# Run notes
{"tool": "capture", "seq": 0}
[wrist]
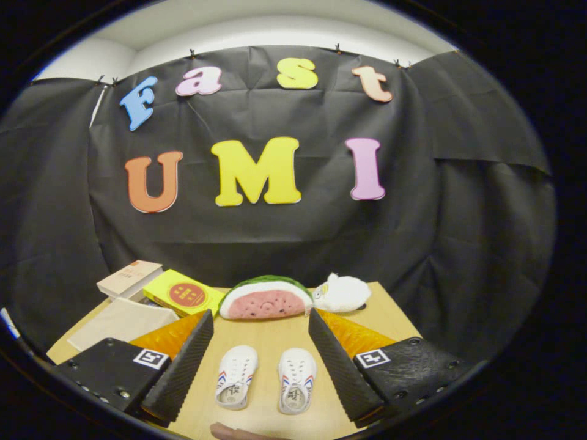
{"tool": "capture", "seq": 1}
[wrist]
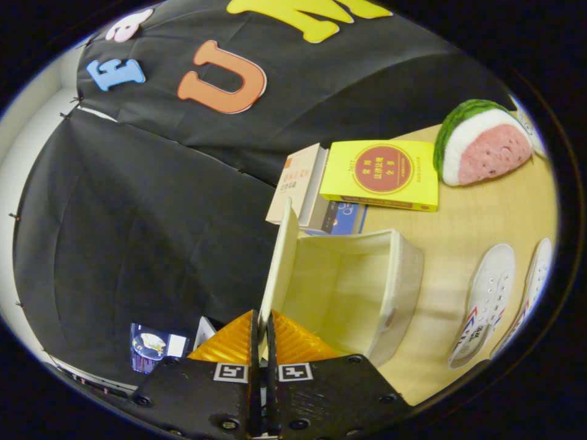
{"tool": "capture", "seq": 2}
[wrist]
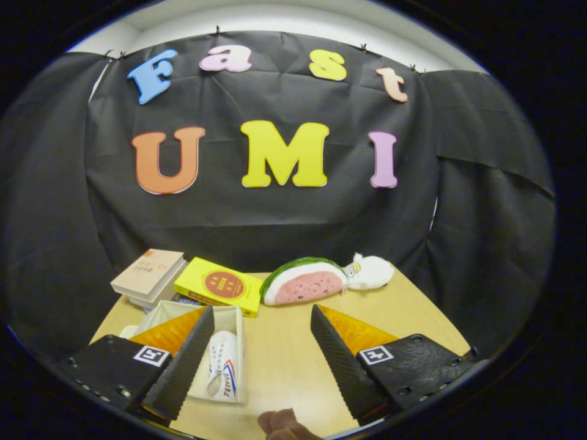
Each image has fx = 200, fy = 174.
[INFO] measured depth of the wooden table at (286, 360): 35.7 centimeters
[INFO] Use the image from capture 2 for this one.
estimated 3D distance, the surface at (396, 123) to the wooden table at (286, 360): 118.5 centimeters
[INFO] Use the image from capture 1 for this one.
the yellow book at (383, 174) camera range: 39.9 centimeters
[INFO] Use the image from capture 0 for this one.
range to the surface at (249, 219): 79.4 centimeters
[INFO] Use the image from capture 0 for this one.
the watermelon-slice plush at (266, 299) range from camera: 54.2 centimeters
